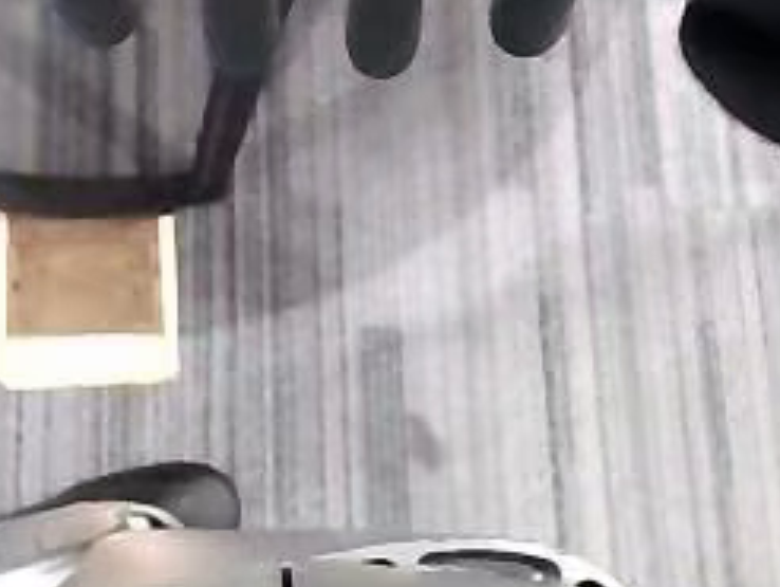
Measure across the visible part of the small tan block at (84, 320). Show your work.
Actual size ≈ 10.2 cm
Edge pixels: (84, 220), (84, 385)
Size in pixels = 385 - 220 = 165 px
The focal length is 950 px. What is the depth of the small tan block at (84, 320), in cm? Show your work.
Distance = focal length · actual size / size in pixels = 950 · 10.2 / 165 = 58.7 cm
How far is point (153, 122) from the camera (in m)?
0.607
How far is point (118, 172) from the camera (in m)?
0.598
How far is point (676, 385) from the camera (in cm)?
63.7
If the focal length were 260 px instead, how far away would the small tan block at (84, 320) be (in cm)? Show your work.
Distance = focal length · actual size / size in pixels = 260 · 10.2 / 165 = 16.1 cm
